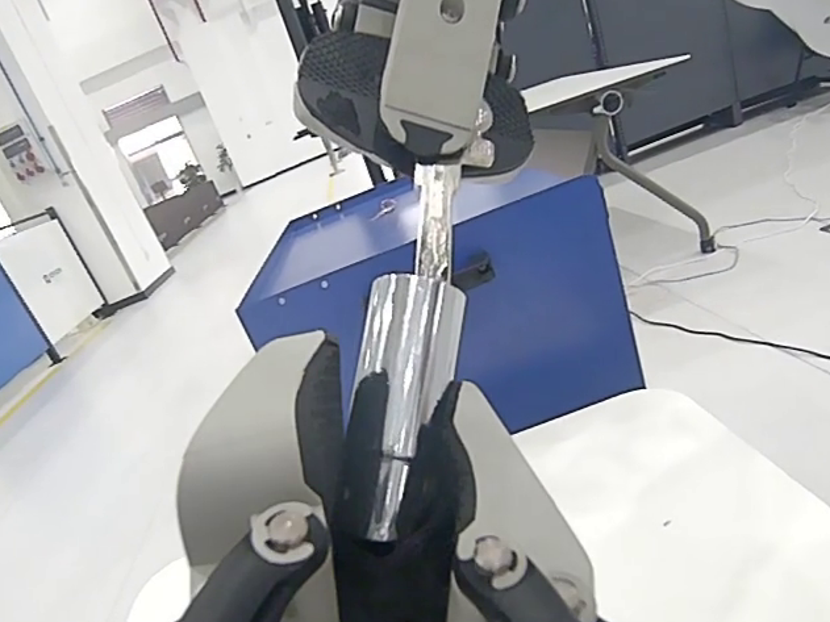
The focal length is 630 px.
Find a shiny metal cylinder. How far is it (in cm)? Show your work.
Location: (413, 324)
Edges: (376, 541), (422, 275)
Size in pixels = √((422 − 376)² + (541 − 275)²) = 270 px
Physical size ≈ 5.1 cm
Distance from the camera = focal length × physical size / size in pixels = 630 × 5.1 / 270 = 11.9 cm
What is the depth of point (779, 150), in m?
3.274
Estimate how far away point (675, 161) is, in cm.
381.3
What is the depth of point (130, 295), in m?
6.119
